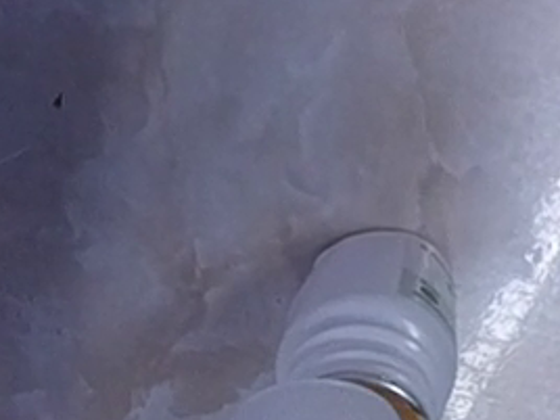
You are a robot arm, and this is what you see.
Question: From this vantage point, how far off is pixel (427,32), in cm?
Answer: 12.9 cm from the camera.

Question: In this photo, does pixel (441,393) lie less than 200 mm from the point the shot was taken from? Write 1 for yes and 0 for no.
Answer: 1

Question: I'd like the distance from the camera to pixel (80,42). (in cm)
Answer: It's roughly 14.1 cm from the lens.

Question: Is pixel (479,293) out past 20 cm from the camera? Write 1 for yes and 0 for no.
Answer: 0

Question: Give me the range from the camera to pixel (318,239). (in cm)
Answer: Approximately 14.5 cm.

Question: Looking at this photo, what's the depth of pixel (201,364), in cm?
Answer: The depth is 16.0 cm.

